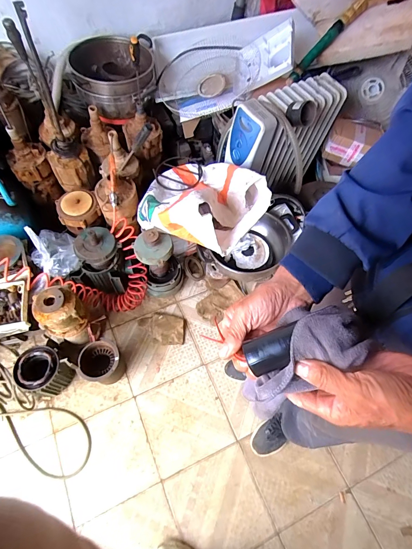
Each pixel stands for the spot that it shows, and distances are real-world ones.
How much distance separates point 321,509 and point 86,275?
122.5cm

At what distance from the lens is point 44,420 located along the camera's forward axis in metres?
1.12

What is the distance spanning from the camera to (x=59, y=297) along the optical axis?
0.97 metres

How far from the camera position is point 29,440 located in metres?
1.08

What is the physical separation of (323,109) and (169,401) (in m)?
1.27

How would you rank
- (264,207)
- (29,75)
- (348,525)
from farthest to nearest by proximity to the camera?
1. (29,75)
2. (348,525)
3. (264,207)

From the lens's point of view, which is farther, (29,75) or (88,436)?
(29,75)

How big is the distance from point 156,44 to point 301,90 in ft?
2.95

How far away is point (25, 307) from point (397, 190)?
1.16 meters

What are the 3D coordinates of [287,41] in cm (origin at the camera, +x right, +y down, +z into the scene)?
(32.5, -93.4, 120.4)

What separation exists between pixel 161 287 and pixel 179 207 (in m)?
0.45

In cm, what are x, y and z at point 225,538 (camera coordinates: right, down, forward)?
(6.4, 86.8, 98.7)

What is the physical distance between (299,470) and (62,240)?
51.09 inches

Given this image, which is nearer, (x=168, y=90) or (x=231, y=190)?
(x=231, y=190)

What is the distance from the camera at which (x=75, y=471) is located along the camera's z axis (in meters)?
1.05

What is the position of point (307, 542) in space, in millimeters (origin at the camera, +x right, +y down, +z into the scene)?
(341, 903, 1011)

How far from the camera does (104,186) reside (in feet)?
3.83

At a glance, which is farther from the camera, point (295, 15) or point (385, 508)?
point (295, 15)

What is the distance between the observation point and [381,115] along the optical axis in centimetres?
137.5

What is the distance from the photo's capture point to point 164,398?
118.0 centimetres

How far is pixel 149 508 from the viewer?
1015 mm

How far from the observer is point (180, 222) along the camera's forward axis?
95.1cm

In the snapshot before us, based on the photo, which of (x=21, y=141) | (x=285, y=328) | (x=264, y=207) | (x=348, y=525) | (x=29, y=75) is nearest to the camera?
(x=285, y=328)
